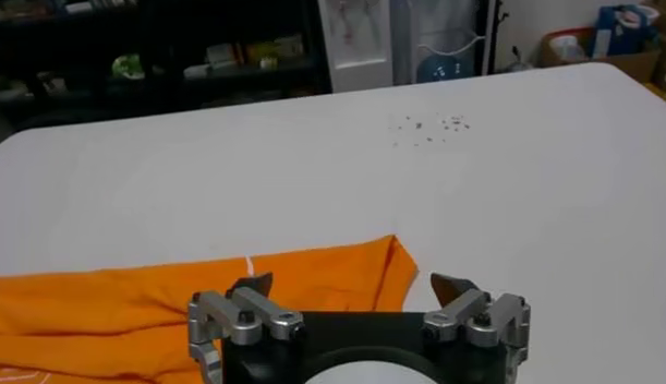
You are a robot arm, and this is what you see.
How far apart are point 462,61 and point 334,211 in real space, point to point?
A) 2794 millimetres B) 4949 millimetres C) 1577 millimetres D) 891 millimetres
C
For this image, determine the depth of point 312,64.
A) 1775 millimetres B) 2562 millimetres C) 3699 millimetres
A
Give me the depth of point 358,79.
A) 817 millimetres B) 391 millimetres C) 187 millimetres D) 1707 millimetres
D
Is point 275,214 or is point 462,61 the farther one from the camera?
A) point 275,214 B) point 462,61
B
Please estimate how far point 132,179 lies from point 185,248.
A) 129 millimetres B) 218 millimetres
B
If I'm looking through this camera, how far away is point 334,211?
A) 430 millimetres B) 206 millimetres
A
Give me the depth of point 185,248.
A) 422 millimetres B) 113 millimetres C) 218 millimetres
A
Along the viewing direction, how far away is point 132,179?
A) 563 millimetres B) 1028 millimetres
A
